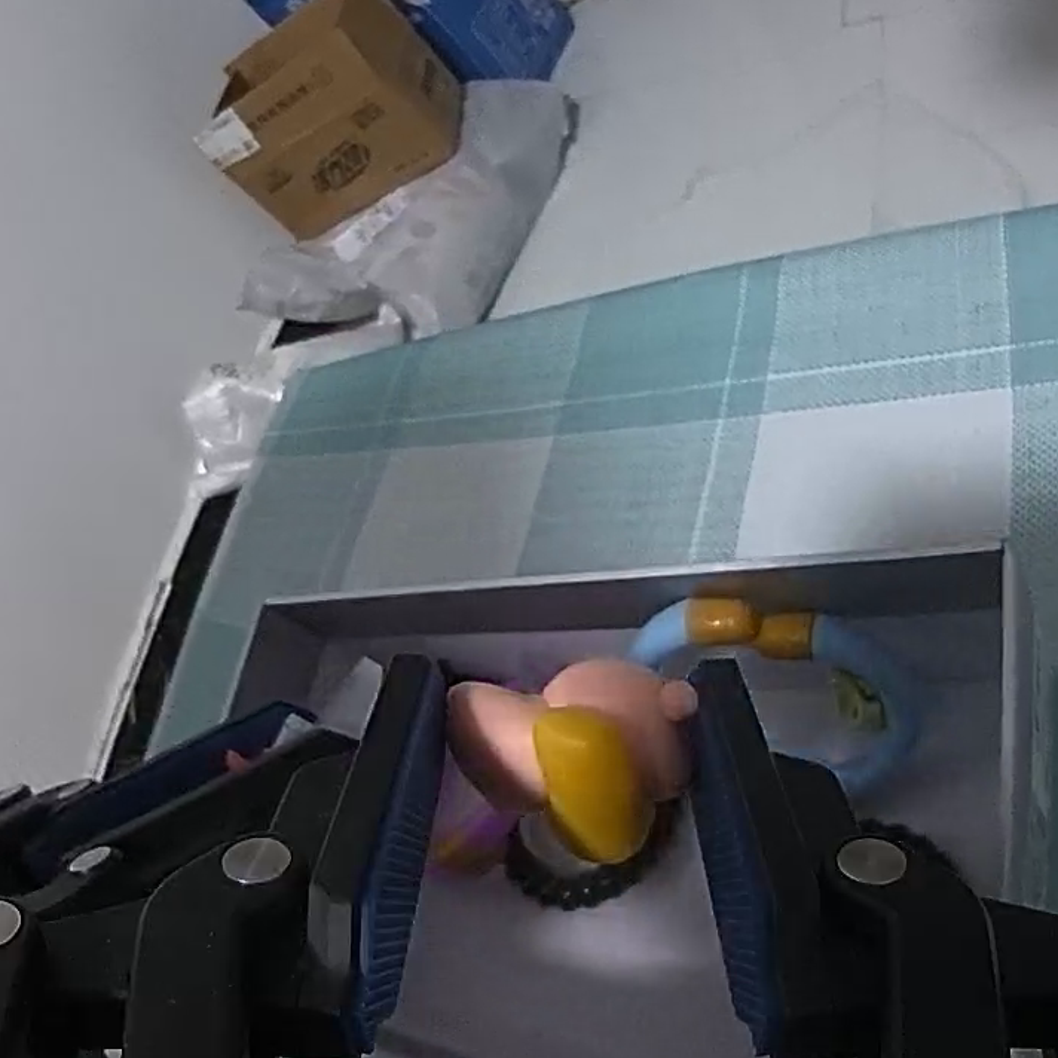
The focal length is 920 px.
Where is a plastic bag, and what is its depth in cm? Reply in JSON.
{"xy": [433, 256], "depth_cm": 101.1}
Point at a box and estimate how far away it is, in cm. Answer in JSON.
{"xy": [341, 101], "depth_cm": 99.2}
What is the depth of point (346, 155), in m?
1.048
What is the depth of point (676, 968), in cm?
17.6
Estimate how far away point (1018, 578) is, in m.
0.125
